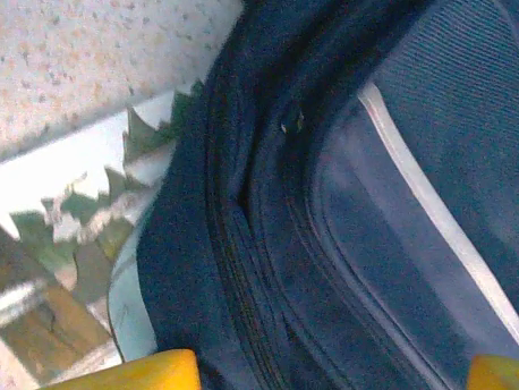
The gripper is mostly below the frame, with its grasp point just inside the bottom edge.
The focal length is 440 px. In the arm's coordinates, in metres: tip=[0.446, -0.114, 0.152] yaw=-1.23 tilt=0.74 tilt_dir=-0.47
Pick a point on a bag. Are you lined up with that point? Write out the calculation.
Bag: pixel (425, 175)
Where the gripper would land if lowered straight down: (211, 310)
Gap right in the image ~ 0.094 m
Gap up in the image ~ 0.053 m
Image right, in the arm's axes = (cos(yaw), sin(yaw)) = (cos(-1.23), sin(-1.23)) = (0.334, -0.942)
Image up, in the arm's axes = (-sin(yaw), cos(yaw)) = (0.942, 0.334)
Move = gap right * image right + gap up * image up = 0.094 * (0.334, -0.942) + 0.053 * (0.942, 0.334) = (0.081, -0.071) m
New position = tip + move = (0.446, -0.114) + (0.081, -0.071) = (0.527, -0.185) m
Length of the move = sqrt(0.081**2 + (-0.071)**2) = 0.108 m
Lined up (within 0.02 m)? 0.108 >= 0.02, so no
